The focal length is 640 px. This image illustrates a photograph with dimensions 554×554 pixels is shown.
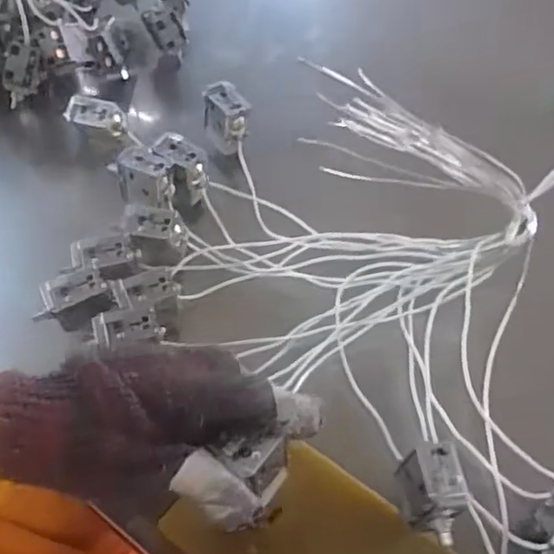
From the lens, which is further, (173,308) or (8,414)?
(173,308)

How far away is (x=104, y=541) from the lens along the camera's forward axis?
538 millimetres

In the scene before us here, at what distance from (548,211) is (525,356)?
0.180 metres

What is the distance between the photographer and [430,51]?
6.596ft

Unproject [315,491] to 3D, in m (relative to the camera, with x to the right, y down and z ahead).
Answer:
(0.023, 0.133, 0.389)

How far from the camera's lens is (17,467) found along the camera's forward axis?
0.285 meters

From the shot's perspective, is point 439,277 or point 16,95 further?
point 16,95

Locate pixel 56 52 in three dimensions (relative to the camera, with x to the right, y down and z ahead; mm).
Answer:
(-185, -187, 540)

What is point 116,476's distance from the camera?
29.4cm

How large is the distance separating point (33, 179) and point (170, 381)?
0.352 metres

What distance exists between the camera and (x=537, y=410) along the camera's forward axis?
32.09 inches

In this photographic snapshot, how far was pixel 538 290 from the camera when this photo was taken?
0.809 metres

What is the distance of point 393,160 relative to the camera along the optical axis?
52.2 cm

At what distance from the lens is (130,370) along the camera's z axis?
31.3cm

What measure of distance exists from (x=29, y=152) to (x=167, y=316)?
0.259 m

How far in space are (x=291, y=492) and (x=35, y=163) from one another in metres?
0.384

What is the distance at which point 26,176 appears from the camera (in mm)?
583

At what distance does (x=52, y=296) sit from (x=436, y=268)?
25.9 centimetres

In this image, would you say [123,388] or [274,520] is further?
[274,520]

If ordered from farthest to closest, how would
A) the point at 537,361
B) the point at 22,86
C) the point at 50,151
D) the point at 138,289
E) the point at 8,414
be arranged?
the point at 537,361 > the point at 50,151 > the point at 22,86 > the point at 138,289 > the point at 8,414

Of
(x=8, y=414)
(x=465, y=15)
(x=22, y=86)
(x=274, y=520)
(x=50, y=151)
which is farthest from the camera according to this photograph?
(x=465, y=15)

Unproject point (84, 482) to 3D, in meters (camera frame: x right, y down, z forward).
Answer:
(-0.090, 0.096, 0.292)
